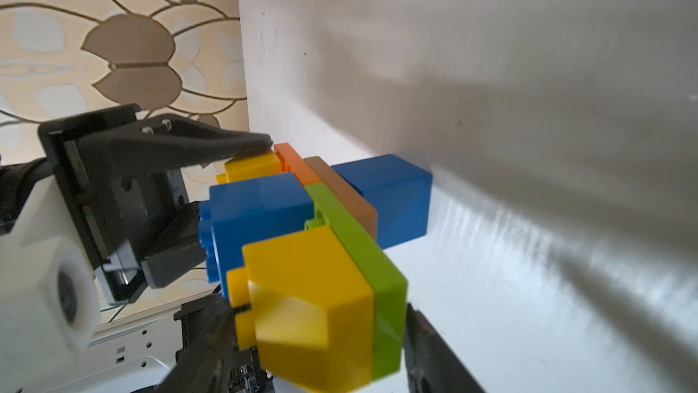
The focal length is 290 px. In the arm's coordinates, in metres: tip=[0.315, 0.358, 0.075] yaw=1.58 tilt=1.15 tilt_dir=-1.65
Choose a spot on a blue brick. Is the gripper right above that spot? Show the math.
Blue brick: pixel (393, 184)
Where the gripper would land: (460, 273)
Gap right in the image ≈ -0.027 m
Gap up in the image ≈ 0.030 m
Image right, in the arm's axes = (cos(yaw), sin(yaw)) = (cos(1.58), sin(1.58)) = (-0.009, 1.000)
Image up, in the arm's axes = (-sin(yaw), cos(yaw)) = (-1.000, -0.009)
Move = gap right × image right + gap up × image up = -0.027 × (-0.009, 1.000) + 0.030 × (-1.000, -0.009) = (-0.030, -0.027) m
Target = tip + move = (0.315, 0.358) + (-0.030, -0.027) = (0.285, 0.331) m
Length of the move = √((-0.030)² + (-0.027)²) = 0.040 m
Lined up (within 0.02 m)? 0.040 ≥ 0.02, so no
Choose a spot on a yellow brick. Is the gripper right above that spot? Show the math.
Yellow brick: pixel (310, 291)
Where the gripper would land: (460, 273)
Gap right in the image ≈ 0.009 m (measured parallel to the ground, though from here the point appears left of the landing spot)
Gap up in the image ≈ 0.026 m (measured parallel to the ground, though from here the point appears below the landing spot)
Image right, in the arm's axes = (cos(yaw), sin(yaw)) = (cos(1.58), sin(1.58)) = (-0.009, 1.000)
Image up, in the arm's axes = (-sin(yaw), cos(yaw)) = (-1.000, -0.009)
Move = gap right × image right + gap up × image up = 0.009 × (-0.009, 1.000) + 0.026 × (-1.000, -0.009) = (-0.026, 0.009) m
Target = tip + move = (0.315, 0.358) + (-0.026, 0.009) = (0.289, 0.367) m
Length of the move = √((-0.026)² + 0.009²) = 0.028 m
Lined up (within 0.02 m)? 0.028 ≥ 0.02, so no
